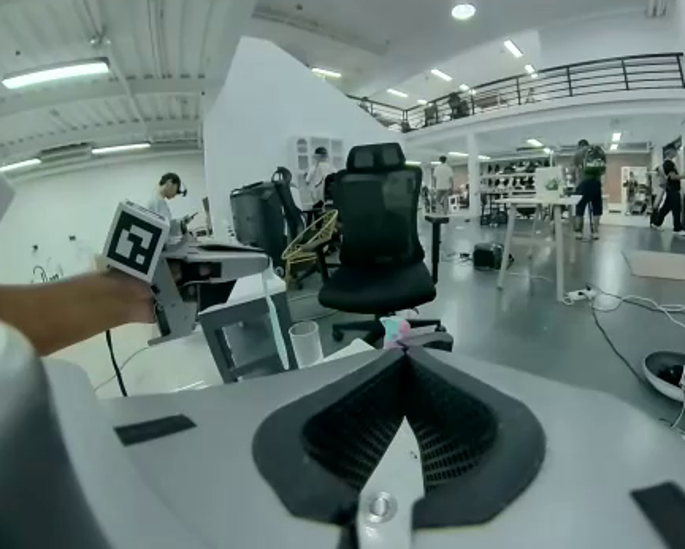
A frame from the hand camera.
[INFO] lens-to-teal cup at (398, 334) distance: 0.4m
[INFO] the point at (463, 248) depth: 3.0m
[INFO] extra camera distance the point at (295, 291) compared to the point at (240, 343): 1.0m
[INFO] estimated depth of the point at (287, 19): 4.3m
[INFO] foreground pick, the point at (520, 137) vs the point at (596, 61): the point at (596, 61)
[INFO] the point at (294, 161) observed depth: 3.5m
